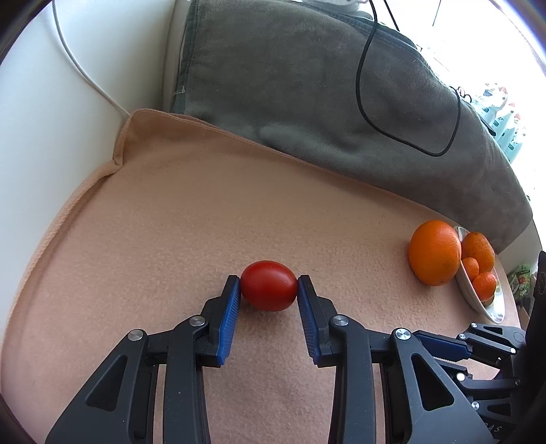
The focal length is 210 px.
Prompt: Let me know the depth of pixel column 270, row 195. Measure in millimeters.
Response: 197 mm

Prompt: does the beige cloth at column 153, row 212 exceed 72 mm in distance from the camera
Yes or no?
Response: Yes

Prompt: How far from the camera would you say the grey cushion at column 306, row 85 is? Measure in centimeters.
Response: 18.2 cm

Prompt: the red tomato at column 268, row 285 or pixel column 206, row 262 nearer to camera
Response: The red tomato at column 268, row 285

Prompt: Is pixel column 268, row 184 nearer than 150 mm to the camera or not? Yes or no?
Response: No

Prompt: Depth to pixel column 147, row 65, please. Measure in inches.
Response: 5.7 in

